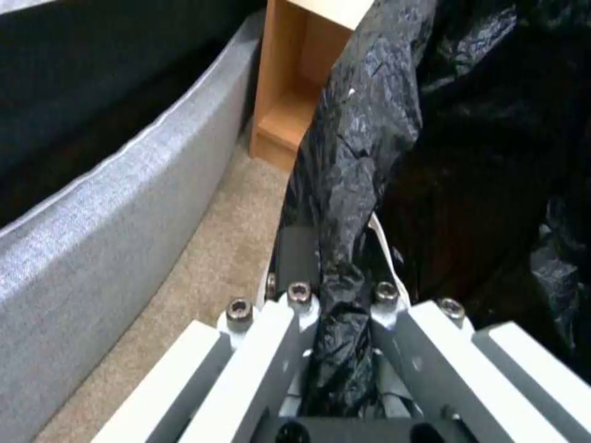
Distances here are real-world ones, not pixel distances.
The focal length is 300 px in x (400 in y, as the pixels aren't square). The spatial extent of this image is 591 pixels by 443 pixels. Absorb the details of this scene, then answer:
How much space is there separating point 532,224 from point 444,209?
5.5cm

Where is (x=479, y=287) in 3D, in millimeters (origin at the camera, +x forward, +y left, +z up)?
(229, -139, -37)

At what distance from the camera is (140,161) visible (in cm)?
35.8

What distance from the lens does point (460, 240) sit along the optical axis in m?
0.223

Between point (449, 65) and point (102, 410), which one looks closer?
point (449, 65)

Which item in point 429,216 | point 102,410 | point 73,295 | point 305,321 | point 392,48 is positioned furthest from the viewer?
point 102,410

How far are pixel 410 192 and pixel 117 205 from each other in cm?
29.1

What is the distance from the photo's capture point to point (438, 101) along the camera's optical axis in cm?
17.1

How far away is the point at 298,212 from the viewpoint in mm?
129

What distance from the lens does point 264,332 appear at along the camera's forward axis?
76 millimetres

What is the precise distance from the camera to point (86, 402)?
36.3cm

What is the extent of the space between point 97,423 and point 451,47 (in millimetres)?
448

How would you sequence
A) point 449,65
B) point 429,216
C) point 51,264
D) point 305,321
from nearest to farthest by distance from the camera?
point 305,321 → point 449,65 → point 429,216 → point 51,264

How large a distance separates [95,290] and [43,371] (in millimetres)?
72

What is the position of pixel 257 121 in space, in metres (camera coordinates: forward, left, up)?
(0.677, 0.087, 0.167)

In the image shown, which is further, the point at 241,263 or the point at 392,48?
the point at 241,263

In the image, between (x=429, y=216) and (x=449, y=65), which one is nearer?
(x=449, y=65)

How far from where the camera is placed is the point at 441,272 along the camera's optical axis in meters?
0.234

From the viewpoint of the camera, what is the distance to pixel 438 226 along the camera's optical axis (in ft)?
0.736

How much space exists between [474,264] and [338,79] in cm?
17.0

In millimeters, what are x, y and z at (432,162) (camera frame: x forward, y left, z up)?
(208, -94, 30)

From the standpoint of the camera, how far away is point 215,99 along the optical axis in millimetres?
487

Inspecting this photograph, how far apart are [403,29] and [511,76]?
93 mm
